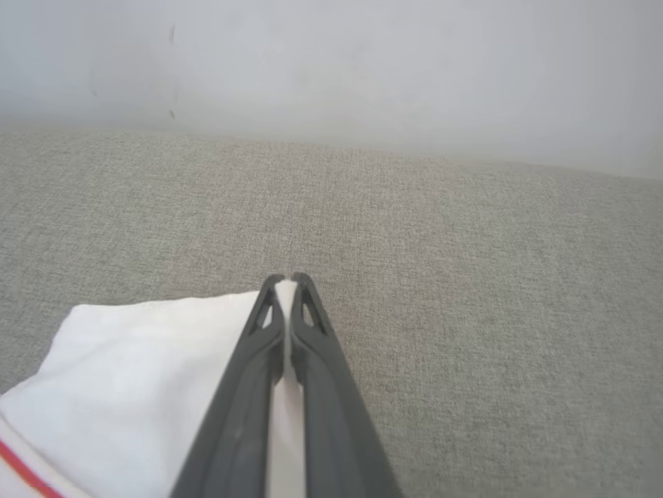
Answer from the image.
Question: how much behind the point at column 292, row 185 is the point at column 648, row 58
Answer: Approximately 10 cm

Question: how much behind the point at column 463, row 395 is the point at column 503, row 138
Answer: Approximately 25 cm

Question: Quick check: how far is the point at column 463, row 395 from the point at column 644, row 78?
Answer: Approximately 36 cm

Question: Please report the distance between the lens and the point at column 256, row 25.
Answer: Approximately 31 cm

